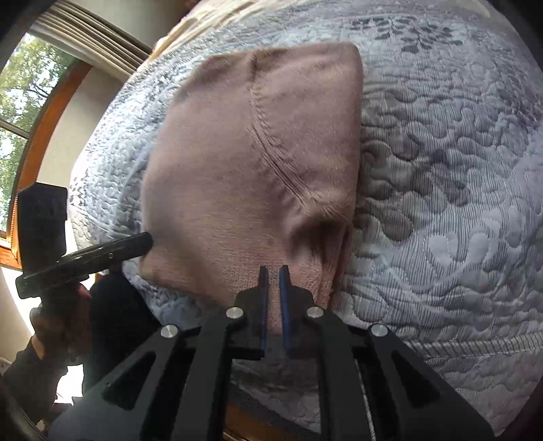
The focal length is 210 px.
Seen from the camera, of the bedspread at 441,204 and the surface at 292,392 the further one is the surface at 292,392.
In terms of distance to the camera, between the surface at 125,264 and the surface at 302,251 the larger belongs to the surface at 125,264.
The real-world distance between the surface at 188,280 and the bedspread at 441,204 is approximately 22.1 centimetres.
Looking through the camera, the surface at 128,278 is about 30.0 centimetres away.
